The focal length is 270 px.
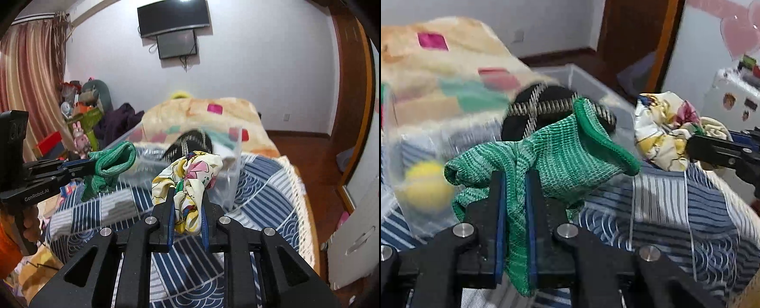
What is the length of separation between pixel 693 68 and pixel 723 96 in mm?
525

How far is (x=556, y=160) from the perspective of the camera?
14.6cm

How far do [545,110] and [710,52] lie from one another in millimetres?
1211

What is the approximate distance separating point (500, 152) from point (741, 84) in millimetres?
850

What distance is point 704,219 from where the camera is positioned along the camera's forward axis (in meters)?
0.28

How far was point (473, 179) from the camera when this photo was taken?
13.6 centimetres

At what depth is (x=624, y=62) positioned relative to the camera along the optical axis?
7.150ft

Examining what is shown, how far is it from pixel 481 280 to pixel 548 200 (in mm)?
44

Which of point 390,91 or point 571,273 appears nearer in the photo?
point 571,273

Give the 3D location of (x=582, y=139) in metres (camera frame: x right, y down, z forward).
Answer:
(0.007, -0.008, 0.154)

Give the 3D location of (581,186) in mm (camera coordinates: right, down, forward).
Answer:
(6, 17, 141)

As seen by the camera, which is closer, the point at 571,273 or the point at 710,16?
the point at 571,273

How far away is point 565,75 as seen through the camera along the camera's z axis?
36.0 cm

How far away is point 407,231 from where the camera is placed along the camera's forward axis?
19.1 centimetres

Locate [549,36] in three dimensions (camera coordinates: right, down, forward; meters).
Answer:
(-0.149, -0.931, 1.967)

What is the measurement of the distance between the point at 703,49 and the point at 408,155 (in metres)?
1.33

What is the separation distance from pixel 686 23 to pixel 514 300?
1.38 m

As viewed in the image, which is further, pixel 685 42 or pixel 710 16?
pixel 685 42

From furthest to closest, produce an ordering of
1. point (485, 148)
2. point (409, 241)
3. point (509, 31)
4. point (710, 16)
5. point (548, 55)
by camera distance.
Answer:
1. point (548, 55)
2. point (509, 31)
3. point (710, 16)
4. point (409, 241)
5. point (485, 148)

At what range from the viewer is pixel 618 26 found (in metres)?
2.06

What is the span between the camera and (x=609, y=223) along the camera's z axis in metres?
0.26

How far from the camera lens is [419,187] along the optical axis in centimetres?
15.5

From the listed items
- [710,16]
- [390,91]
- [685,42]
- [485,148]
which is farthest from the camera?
[685,42]
